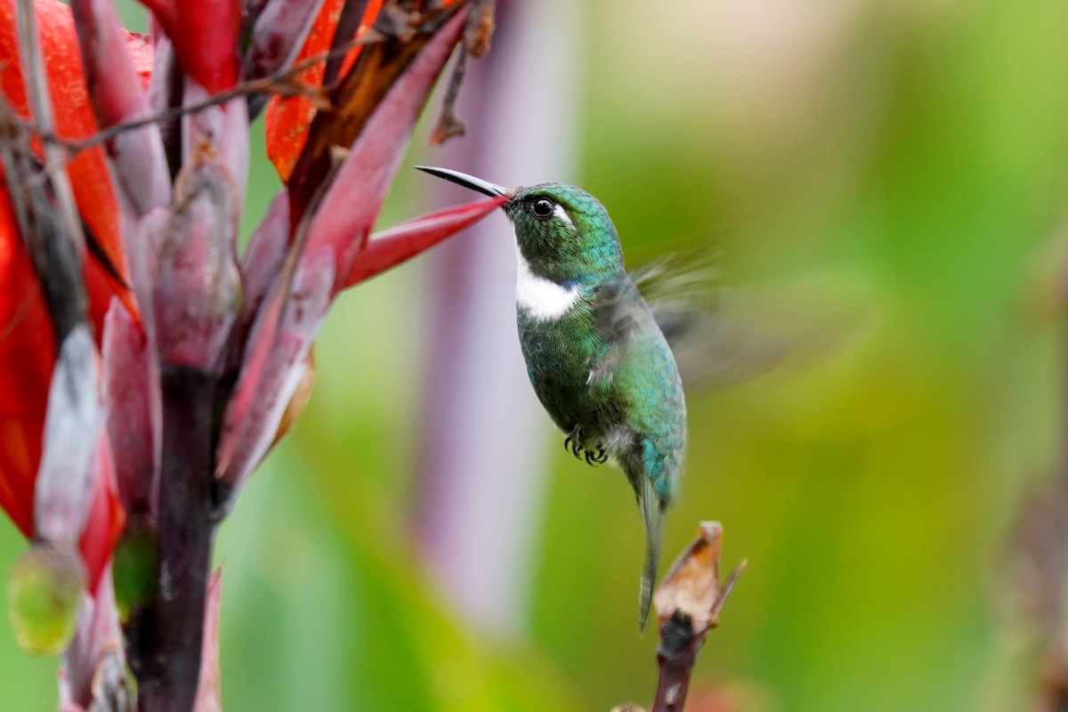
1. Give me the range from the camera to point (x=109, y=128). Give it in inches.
7.8 in or so.
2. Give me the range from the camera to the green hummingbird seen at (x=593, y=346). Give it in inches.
12.4 in or so.
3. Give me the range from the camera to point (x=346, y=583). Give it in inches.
13.0 in or so.
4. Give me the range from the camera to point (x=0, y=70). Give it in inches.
8.2 in or so.
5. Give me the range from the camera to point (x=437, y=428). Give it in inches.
14.7 in or so.
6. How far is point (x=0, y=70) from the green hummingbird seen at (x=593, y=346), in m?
0.129 m or so.
